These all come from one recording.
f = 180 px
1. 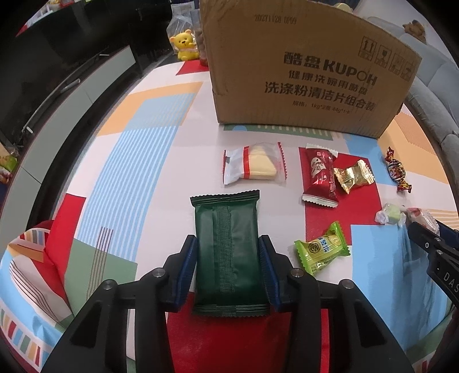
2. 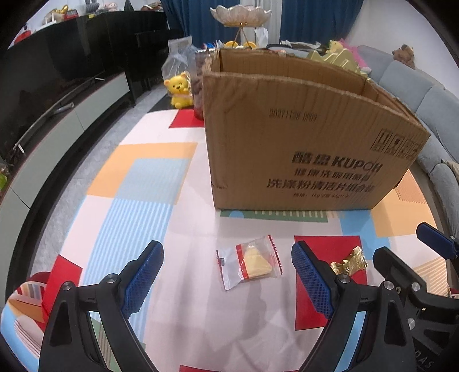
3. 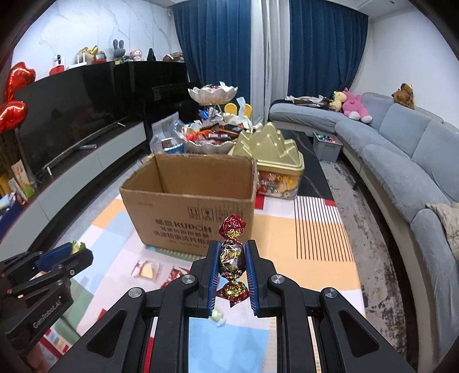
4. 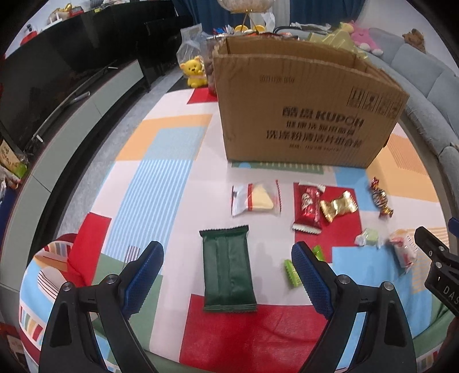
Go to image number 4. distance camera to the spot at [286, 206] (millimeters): 208
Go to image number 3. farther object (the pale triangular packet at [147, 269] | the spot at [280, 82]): spot at [280, 82]
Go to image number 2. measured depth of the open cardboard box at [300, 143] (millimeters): 120
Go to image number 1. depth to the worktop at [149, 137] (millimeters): 209
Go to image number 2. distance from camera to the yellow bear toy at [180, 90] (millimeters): 348
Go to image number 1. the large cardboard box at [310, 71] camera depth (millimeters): 120
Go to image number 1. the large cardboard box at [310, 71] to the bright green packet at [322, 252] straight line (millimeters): 157
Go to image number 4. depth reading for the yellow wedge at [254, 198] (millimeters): 204
